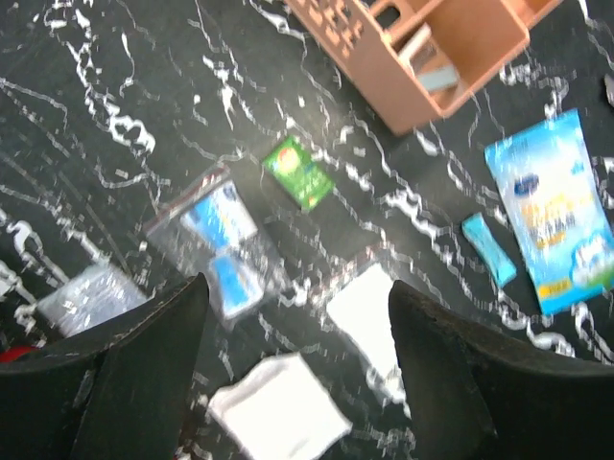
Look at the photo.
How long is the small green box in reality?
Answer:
Maybe 5.7 cm.
